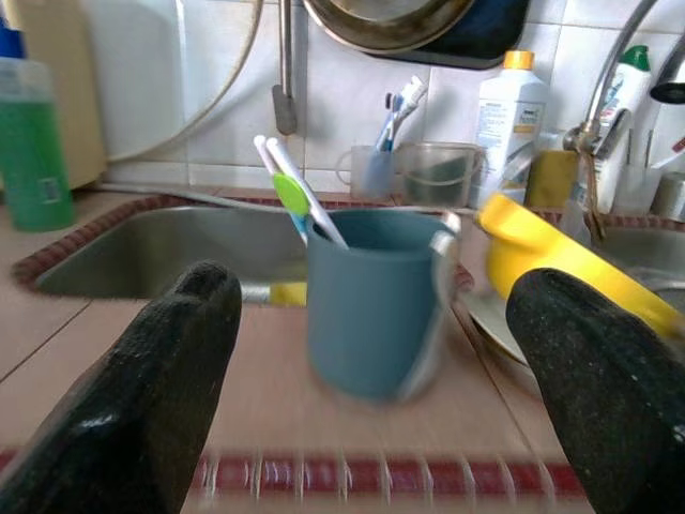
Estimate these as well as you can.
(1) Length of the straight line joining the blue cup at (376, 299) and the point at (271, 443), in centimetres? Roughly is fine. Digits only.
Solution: 9
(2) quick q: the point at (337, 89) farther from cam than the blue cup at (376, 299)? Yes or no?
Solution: Yes
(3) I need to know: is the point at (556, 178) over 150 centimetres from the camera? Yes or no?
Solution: No
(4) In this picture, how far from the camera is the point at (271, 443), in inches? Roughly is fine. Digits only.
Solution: 8
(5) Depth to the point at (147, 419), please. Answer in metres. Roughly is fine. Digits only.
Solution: 0.06
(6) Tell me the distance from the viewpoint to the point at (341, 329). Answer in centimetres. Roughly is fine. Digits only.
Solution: 22
